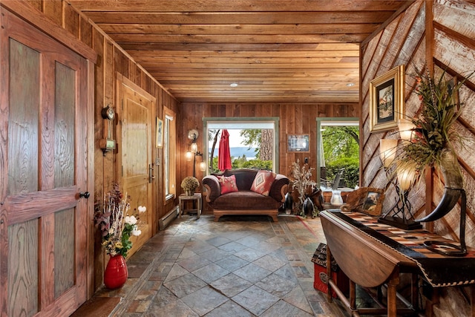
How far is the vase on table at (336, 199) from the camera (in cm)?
470.3
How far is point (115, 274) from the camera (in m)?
1.95
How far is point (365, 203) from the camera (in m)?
1.76
